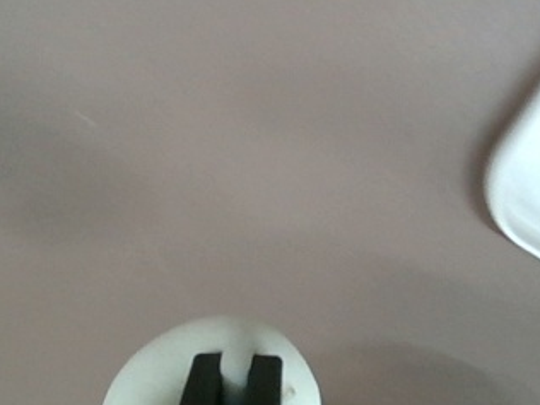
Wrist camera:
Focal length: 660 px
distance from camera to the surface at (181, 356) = 166mm
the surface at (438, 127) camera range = 296mm
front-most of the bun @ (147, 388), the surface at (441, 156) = the bun @ (147, 388)
